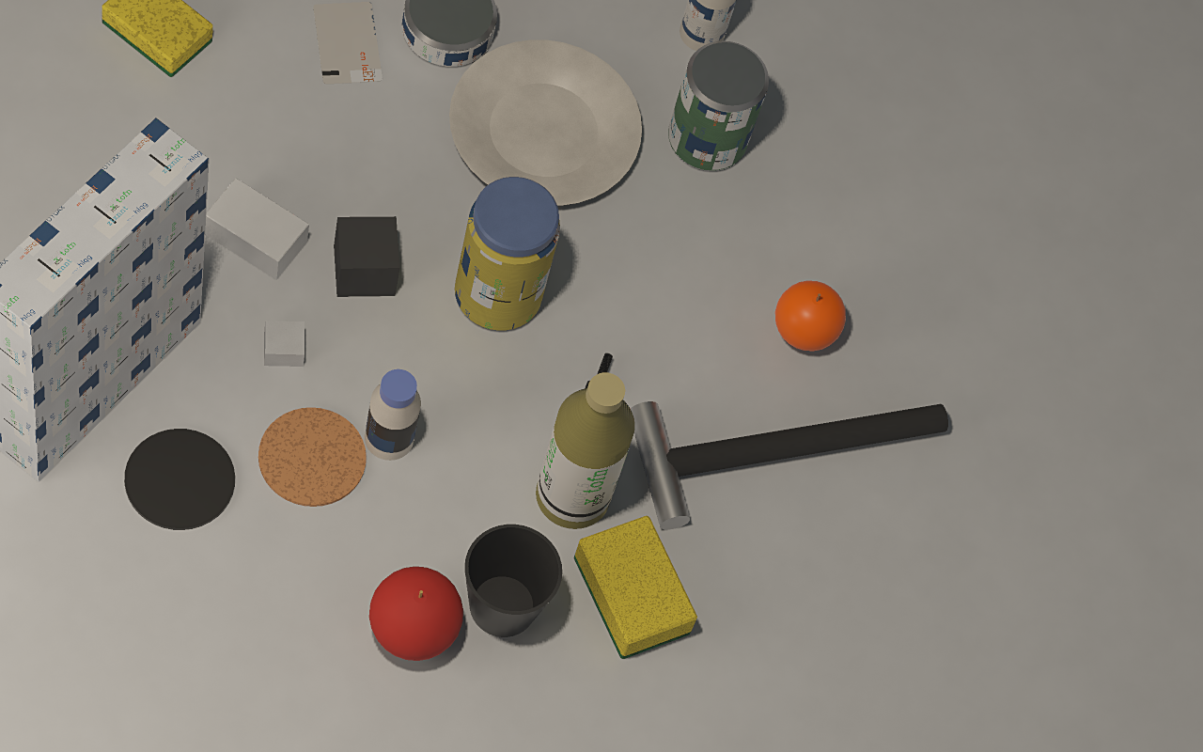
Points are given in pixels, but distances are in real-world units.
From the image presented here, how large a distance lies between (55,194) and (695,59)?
0.575 meters

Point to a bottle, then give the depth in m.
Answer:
(393, 415), 2.519 m

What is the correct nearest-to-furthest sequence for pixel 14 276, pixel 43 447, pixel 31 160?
1. pixel 14 276
2. pixel 43 447
3. pixel 31 160

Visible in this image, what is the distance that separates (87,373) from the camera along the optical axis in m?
2.461

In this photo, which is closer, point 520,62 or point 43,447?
point 43,447

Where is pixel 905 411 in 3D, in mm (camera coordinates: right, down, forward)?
(266, 31, 2654)

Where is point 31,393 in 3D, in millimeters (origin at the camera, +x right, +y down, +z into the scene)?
(-449, 14, 2389)

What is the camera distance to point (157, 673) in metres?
2.471

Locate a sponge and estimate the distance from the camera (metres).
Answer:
(634, 587), 2.525 metres

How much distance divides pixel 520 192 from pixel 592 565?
12.58 inches

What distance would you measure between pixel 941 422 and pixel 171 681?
2.310ft

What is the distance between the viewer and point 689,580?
2.576m

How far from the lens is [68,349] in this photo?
238.5cm

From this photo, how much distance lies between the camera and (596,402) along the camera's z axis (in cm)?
241.3

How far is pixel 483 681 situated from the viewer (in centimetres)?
250.8

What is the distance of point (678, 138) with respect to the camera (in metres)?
2.743

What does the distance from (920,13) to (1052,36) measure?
0.128m

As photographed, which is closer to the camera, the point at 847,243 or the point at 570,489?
the point at 570,489

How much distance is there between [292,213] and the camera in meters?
2.644
